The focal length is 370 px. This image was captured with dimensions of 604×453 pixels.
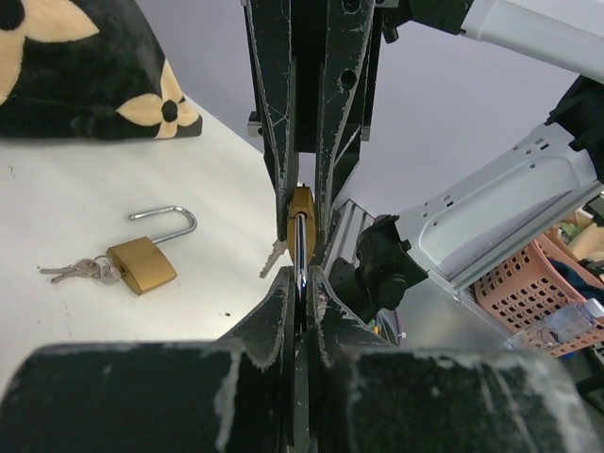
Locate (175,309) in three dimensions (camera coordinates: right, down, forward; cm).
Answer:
(-13.4, 8.4, 37.2)

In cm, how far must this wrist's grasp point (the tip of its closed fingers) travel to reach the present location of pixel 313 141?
10.0

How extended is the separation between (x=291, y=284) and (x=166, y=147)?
1.563ft

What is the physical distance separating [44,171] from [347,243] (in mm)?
450

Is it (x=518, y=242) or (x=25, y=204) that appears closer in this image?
(x=25, y=204)

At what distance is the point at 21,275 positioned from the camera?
308mm

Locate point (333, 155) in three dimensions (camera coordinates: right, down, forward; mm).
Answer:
(13, -34, 179)

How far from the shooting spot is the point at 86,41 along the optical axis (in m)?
0.386

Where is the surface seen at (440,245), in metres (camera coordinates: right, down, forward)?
(0.147, 0.022, 0.408)

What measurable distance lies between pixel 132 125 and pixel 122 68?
0.071 m

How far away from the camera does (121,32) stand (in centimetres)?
41.9

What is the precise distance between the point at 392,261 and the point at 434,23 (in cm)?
24.6

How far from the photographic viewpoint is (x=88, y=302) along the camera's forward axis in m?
0.325

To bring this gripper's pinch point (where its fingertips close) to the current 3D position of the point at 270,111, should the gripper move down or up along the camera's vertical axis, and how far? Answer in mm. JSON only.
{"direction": "up", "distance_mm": 75}

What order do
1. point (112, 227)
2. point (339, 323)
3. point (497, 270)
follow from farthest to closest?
1. point (497, 270)
2. point (112, 227)
3. point (339, 323)

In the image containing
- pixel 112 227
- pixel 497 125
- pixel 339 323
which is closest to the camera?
pixel 339 323

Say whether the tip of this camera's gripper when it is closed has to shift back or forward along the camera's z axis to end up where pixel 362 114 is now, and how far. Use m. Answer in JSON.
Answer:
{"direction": "forward", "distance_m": 0.058}

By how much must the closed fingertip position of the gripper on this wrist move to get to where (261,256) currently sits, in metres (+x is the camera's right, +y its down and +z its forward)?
(-0.060, 0.022, 0.353)

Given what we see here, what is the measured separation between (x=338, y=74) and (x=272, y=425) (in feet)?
0.513

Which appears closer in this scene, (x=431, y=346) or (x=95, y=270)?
(x=95, y=270)

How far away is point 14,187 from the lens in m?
0.356

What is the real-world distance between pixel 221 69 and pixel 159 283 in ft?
1.586

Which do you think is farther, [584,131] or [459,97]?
[459,97]

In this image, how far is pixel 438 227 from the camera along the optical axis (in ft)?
1.312

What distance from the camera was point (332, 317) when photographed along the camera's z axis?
0.092m

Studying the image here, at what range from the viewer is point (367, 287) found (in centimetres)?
44.9

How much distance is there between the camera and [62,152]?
16.48 inches
